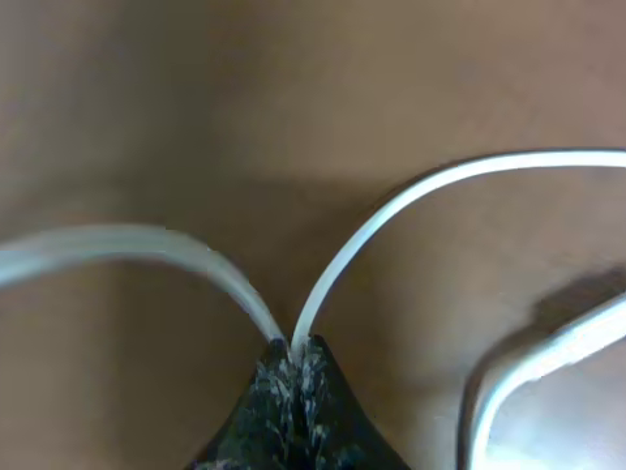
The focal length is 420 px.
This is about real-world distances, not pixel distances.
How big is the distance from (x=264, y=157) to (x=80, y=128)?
0.054 meters

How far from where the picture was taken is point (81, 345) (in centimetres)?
10.8

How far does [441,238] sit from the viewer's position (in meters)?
0.100

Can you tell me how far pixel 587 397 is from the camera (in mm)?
94

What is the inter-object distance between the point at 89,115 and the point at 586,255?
0.129m

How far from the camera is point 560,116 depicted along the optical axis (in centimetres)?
10.0

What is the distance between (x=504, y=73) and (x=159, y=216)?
0.301 ft

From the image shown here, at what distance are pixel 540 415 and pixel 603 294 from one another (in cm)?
3.0

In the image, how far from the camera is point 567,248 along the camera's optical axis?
0.319 ft

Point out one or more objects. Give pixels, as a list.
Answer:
- white cable (390, 209)

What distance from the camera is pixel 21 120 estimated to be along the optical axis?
0.115 metres

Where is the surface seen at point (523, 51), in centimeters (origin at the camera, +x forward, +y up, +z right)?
(10.2, 4.3, 5.0)

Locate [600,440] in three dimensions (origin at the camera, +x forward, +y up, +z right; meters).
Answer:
(0.093, -0.044, 0.061)

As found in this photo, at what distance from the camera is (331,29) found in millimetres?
108

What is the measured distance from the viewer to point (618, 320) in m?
0.094
